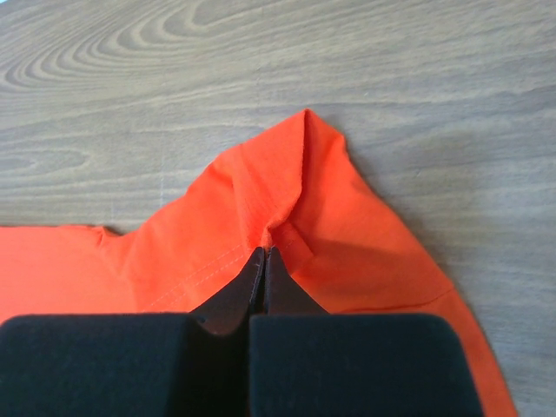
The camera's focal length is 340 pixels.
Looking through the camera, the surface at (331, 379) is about 0.03 m away.
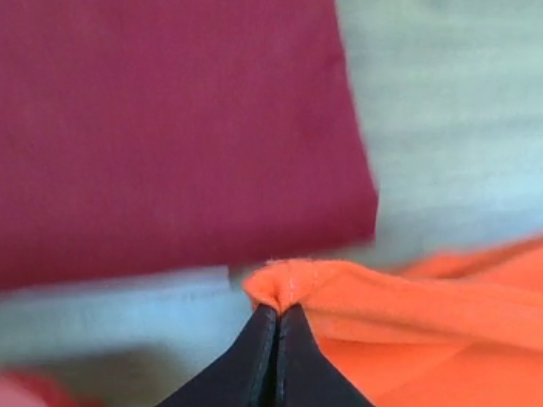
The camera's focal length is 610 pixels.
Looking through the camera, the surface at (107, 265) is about 0.17 m away.
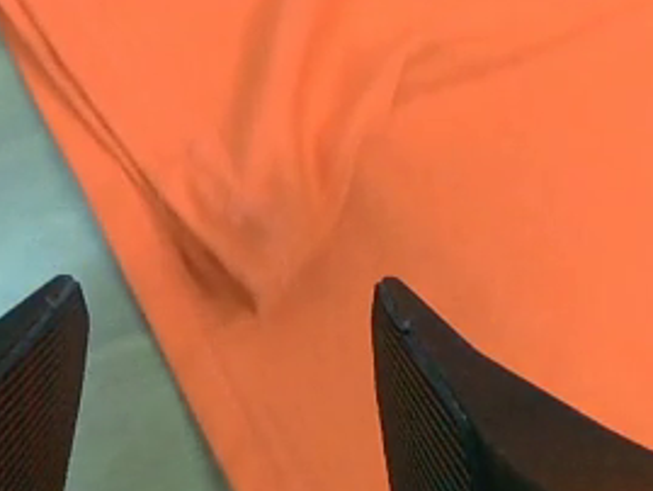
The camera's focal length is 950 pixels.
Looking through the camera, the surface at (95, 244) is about 0.25 m away.
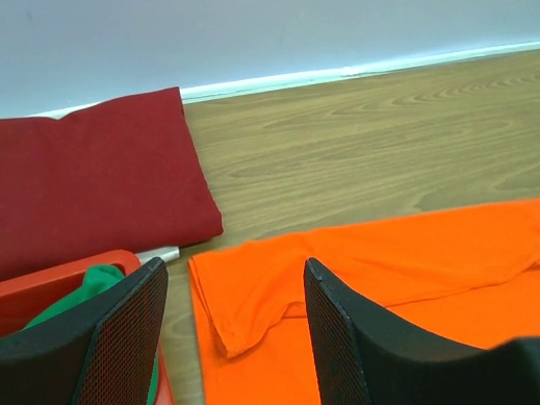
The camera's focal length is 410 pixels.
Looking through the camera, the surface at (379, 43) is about 0.62 m away.
